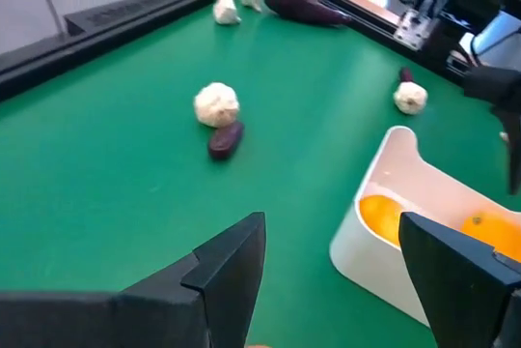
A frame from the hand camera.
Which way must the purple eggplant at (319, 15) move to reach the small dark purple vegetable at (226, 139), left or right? left
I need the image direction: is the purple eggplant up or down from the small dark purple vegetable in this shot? up
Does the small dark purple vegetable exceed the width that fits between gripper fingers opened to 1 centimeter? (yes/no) Yes
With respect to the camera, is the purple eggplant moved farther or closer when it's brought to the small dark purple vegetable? closer
